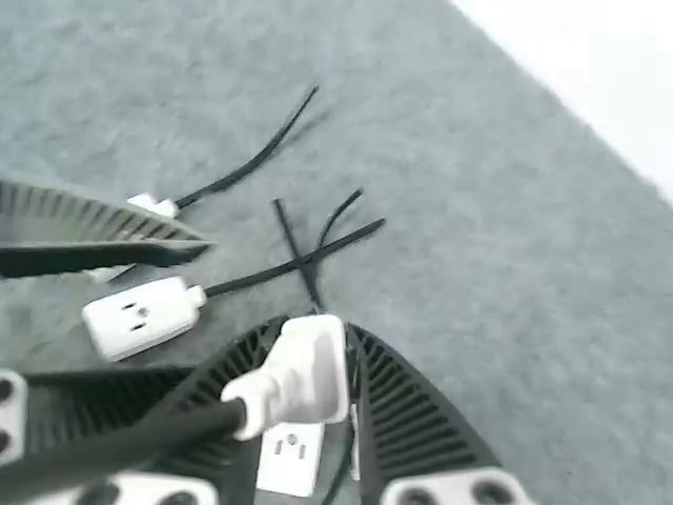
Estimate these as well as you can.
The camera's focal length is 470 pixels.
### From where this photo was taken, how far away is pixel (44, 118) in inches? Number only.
11.5

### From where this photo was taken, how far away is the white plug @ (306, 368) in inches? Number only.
3.7

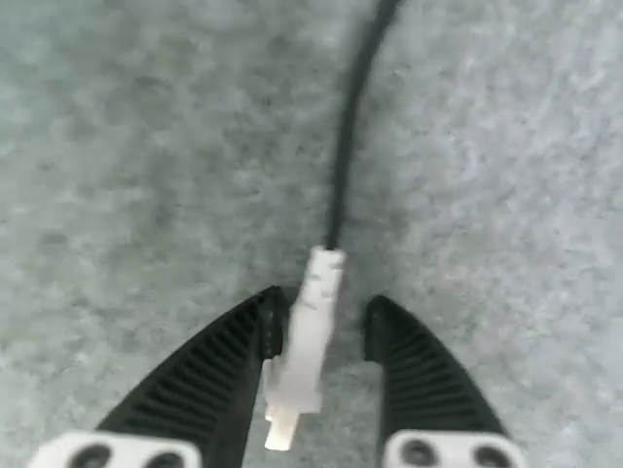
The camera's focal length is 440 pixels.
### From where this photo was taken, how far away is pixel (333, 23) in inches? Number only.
3.8

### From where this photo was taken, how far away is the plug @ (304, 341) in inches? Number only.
4.4

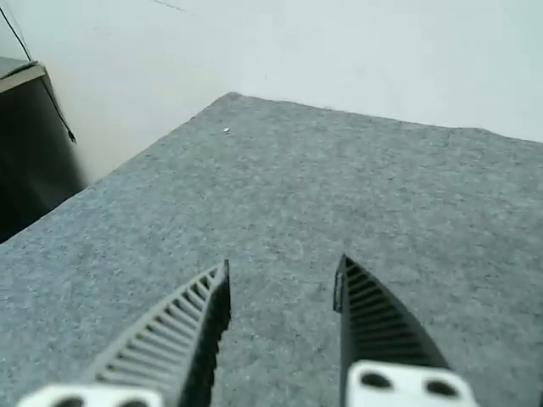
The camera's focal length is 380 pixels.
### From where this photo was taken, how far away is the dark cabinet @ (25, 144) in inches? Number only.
36.6

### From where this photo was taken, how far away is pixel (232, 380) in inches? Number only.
9.7

